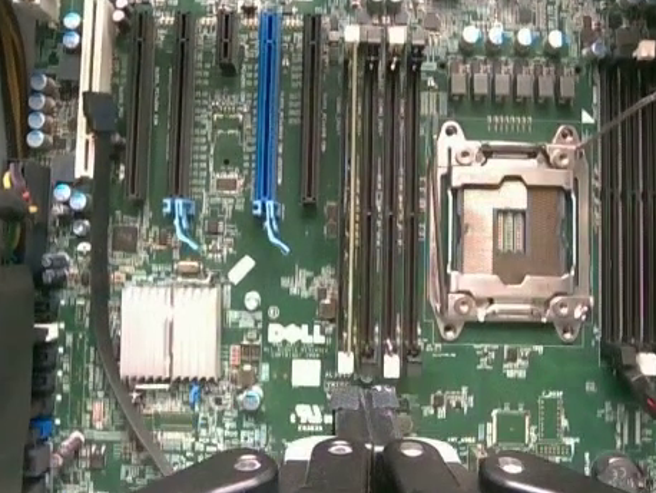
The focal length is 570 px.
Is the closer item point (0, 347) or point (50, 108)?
point (0, 347)

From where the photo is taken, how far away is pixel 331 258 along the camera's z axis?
269 mm

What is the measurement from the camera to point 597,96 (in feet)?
0.89

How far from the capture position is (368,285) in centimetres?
26.6

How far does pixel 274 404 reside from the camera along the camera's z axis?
268 mm

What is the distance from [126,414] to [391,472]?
18.6cm

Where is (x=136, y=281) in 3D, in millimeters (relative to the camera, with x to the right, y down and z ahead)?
(-91, 17, 268)

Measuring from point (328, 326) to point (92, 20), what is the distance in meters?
0.18

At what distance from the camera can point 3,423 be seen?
0.22 metres

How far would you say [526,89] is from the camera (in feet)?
0.87

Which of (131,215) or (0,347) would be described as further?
(131,215)

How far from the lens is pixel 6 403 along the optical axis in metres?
0.23

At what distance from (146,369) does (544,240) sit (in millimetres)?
195

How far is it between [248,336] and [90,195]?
0.10 m

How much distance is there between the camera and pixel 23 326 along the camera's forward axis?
23.5 cm

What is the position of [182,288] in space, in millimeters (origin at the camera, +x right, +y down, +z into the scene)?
(-68, 19, 263)

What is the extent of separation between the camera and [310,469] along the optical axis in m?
0.10

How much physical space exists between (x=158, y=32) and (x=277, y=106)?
0.231ft

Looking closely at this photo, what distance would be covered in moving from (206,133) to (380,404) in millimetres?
173

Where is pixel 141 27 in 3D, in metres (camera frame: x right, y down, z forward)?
(-0.089, -0.104, 0.262)
